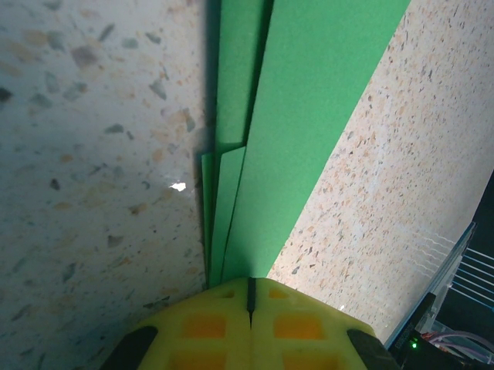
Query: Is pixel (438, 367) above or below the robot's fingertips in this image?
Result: below
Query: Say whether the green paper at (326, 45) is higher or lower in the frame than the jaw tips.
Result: higher
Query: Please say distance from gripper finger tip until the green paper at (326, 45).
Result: roughly 7.2 centimeters
